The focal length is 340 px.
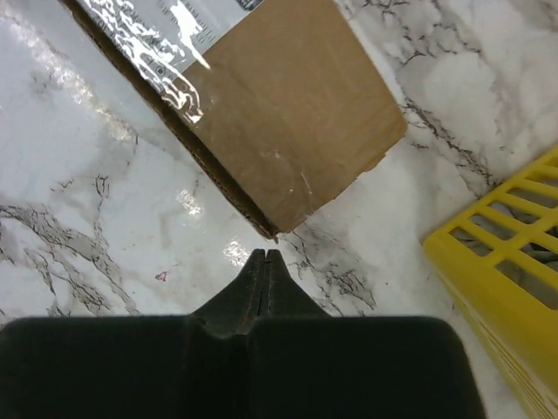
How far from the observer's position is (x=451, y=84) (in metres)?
0.21

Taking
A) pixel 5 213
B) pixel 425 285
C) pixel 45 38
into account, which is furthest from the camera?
pixel 425 285

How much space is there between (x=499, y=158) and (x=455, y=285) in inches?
4.01

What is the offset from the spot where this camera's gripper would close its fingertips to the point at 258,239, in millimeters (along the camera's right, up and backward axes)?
(-9, 1, -79)

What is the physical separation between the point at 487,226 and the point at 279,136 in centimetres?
14.5

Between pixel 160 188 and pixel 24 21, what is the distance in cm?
10.8

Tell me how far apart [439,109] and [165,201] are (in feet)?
0.60

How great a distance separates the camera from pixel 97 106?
0.19 m

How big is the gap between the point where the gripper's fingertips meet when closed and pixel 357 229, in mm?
103

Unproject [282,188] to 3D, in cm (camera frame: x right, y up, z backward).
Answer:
(0.0, 0.9, -13.9)

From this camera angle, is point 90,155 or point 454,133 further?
point 454,133

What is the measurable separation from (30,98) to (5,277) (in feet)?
0.37

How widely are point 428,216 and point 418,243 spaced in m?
0.02

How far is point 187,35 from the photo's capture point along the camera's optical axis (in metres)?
0.12

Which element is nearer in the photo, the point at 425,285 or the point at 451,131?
the point at 451,131

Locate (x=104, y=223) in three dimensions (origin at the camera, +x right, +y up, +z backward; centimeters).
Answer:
(-11.0, -0.7, -21.2)

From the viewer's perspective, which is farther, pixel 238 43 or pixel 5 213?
pixel 5 213

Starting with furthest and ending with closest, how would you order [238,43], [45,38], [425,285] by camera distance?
[425,285], [45,38], [238,43]

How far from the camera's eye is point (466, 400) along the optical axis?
0.03 metres

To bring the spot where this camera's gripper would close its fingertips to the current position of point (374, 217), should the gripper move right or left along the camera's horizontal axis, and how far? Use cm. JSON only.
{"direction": "right", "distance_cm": 6.9}

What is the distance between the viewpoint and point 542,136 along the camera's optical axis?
0.23m

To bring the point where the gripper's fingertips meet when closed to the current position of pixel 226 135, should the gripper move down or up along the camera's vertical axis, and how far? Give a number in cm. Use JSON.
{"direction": "up", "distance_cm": 4.8}

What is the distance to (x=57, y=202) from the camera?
0.20 meters

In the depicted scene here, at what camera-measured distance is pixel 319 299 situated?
0.814 feet

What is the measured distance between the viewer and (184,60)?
0.395ft

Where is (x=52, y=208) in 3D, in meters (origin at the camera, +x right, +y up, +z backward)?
(-0.138, 0.002, -0.205)

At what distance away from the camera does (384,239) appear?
9.42 inches
